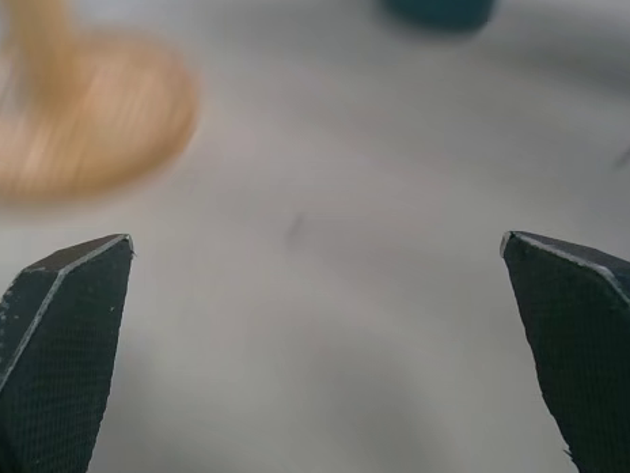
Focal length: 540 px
For this image, determine the depth of point (71, 125). Answer in inches. Roughly is fine. Reply in plain English.
8 inches.
Estimate the camera's range to point (93, 46). Answer in inches. Roughly is fine. Reply in plain English.
It's 9 inches away.
Not the pixel distance, the real one: how far is point (545, 310) from point (93, 46), in inches? Roughly is fine. Reply in plain English.
Somewhere around 9 inches.
